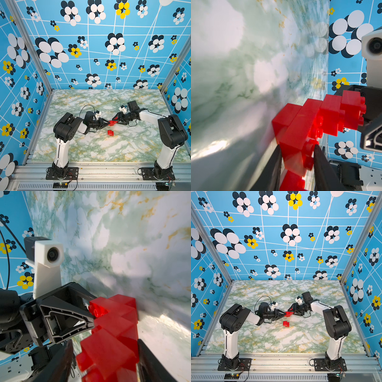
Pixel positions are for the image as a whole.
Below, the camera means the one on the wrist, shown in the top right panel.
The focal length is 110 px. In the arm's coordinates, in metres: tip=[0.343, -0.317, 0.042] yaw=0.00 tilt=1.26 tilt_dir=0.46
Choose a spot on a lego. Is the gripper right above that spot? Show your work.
Lego: pixel (303, 125)
Spot straight below the gripper: (270, 144)
Offset right in the picture: about 0.003 m
Offset up in the picture: about 0.020 m
Picture right, in the arm's axes = (cos(yaw), sin(yaw)) = (cos(0.00), sin(0.00)) = (1.000, 0.000)
Picture up, in the arm's axes = (-sin(yaw), cos(yaw)) = (0.000, 1.000)
Move = offset right * picture right + offset up * picture up = 0.003 * (1.000, 0.000) + 0.020 * (0.000, 1.000) = (0.003, 0.020) m
Target = tip + move = (0.343, -0.317) + (0.003, 0.020) = (0.346, -0.297) m
Length of the move = sqrt(0.003^2 + 0.020^2) = 0.02022 m
Lined up (within 0.02 m)? 0.02022 >= 0.02, so no
